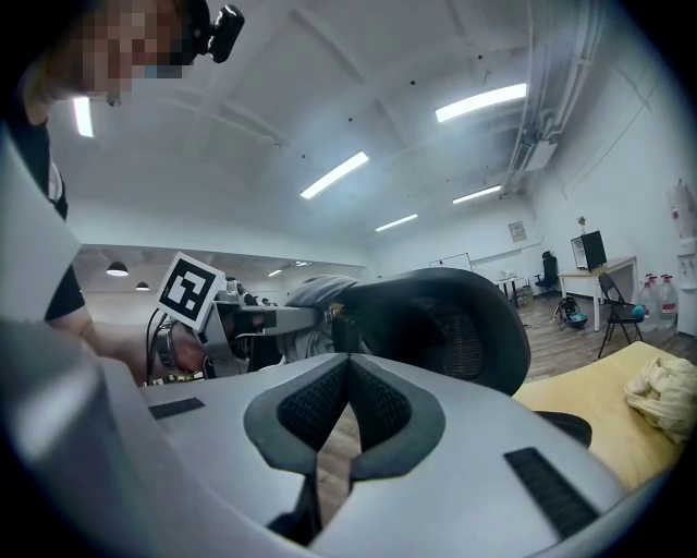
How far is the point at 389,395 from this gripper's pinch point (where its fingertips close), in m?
0.05

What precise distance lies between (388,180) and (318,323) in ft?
13.17

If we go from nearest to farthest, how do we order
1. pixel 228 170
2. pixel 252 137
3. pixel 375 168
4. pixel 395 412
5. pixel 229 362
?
pixel 395 412
pixel 229 362
pixel 252 137
pixel 228 170
pixel 375 168

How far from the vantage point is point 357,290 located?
0.18 m

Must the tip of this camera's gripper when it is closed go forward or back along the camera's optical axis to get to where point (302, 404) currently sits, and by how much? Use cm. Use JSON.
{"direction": "back", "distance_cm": 4.2}

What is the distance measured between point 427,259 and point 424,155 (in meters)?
3.05

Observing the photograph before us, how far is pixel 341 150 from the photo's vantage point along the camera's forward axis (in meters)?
2.52

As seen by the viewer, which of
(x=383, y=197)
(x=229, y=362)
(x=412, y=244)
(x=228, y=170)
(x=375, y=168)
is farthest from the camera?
(x=412, y=244)

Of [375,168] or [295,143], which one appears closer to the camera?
[295,143]

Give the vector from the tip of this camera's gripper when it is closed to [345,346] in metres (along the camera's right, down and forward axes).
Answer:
(0.002, 0.033, 0.087)

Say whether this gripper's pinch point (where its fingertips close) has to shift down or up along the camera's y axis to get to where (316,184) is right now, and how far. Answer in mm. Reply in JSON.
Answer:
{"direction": "up", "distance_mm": 1454}

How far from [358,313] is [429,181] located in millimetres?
4469

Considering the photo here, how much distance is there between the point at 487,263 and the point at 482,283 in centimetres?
519.1

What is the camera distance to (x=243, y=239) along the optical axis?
3.24 metres

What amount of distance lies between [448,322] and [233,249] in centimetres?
396.7

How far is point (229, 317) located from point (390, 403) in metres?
0.18

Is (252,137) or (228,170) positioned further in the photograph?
(228,170)

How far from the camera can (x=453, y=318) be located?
17.1 cm

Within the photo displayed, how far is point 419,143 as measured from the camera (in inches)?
94.23

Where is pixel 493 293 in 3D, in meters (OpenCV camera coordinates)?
(0.145, 0.018, 0.135)

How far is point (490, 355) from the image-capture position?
0.454 feet

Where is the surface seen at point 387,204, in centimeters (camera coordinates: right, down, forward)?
(105.0, -202.7, 437.0)

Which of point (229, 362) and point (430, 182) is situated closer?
point (229, 362)

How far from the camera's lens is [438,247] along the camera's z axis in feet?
15.27

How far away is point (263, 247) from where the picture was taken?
3.56 m

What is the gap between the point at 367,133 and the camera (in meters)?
2.21

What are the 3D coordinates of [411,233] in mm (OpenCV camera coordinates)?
(2015, -1396, 5147)
